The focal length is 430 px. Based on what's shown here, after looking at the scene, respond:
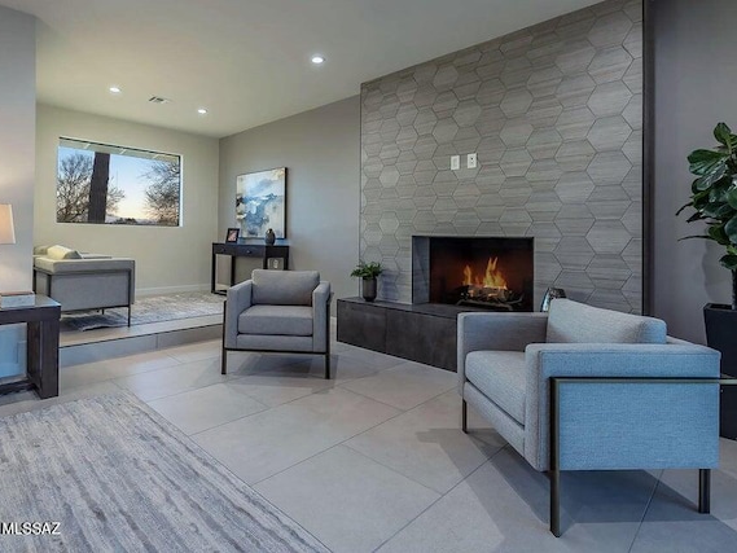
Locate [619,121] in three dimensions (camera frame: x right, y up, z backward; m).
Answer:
(1.72, 1.07, -2.96)

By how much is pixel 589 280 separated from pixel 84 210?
20.9ft

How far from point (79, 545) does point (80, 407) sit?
1448 millimetres

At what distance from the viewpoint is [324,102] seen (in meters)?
5.35

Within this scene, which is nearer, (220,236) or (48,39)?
(48,39)

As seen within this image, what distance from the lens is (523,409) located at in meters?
1.76

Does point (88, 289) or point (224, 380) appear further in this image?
point (88, 289)

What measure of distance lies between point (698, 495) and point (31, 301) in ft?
12.6

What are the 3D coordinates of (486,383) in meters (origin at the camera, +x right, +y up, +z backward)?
(0.57, -0.52, -2.10)

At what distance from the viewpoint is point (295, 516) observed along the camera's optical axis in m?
1.67

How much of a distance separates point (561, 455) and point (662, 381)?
1.52 feet

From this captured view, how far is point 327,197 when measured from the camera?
17.8 feet

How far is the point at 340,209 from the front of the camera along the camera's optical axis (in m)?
5.28

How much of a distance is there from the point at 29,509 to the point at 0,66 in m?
3.02

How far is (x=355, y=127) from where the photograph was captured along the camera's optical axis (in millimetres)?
5049

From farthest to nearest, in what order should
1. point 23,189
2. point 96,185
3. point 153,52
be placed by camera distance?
point 96,185, point 153,52, point 23,189

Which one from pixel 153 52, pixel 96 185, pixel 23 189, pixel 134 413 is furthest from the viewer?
pixel 96 185

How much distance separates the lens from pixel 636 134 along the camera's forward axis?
9.46 feet

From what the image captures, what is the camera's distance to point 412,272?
4.25 metres

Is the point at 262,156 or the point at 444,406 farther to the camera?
the point at 262,156

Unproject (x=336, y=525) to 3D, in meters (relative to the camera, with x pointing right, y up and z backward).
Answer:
(-0.12, -0.94, -1.62)

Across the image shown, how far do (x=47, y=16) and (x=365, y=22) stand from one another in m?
2.40

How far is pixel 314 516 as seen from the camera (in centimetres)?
167
